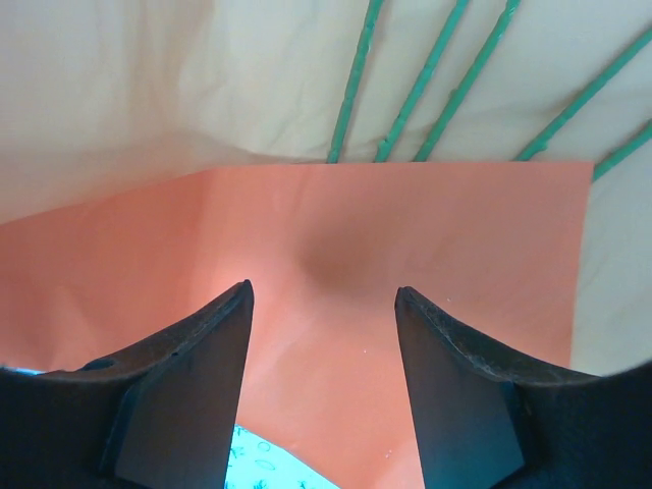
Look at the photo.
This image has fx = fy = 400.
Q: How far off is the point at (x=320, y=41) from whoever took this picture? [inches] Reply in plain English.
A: Along the camera's viewing axis, the point at (x=320, y=41) is 6.5 in out.
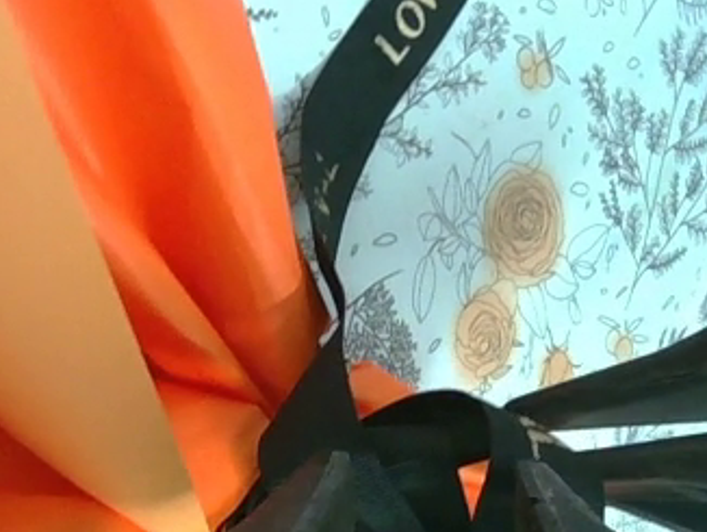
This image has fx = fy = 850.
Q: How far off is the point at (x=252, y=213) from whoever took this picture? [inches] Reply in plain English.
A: Along the camera's viewing axis, the point at (x=252, y=213) is 6.7 in out.
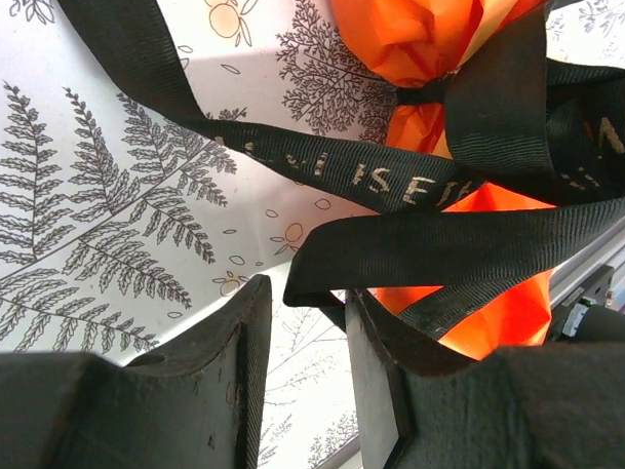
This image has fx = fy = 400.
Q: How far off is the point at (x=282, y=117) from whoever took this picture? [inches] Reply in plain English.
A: Along the camera's viewing axis, the point at (x=282, y=117) is 5.8 in out.
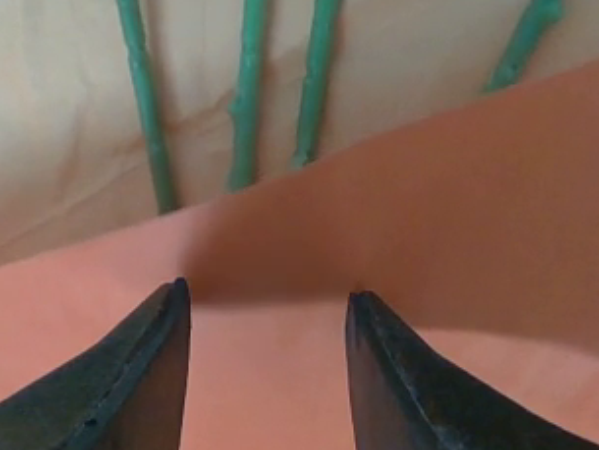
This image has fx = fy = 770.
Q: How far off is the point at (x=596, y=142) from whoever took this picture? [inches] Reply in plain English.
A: Along the camera's viewing axis, the point at (x=596, y=142) is 5.9 in out.
